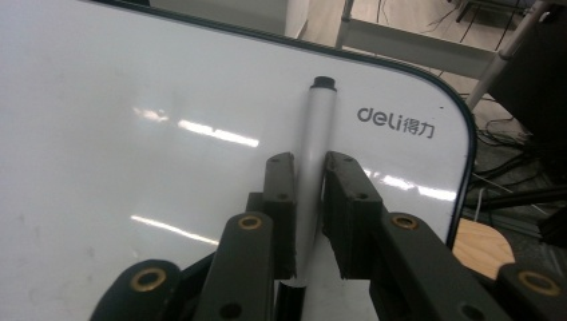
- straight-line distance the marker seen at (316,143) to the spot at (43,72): 123 mm
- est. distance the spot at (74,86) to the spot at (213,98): 61 mm
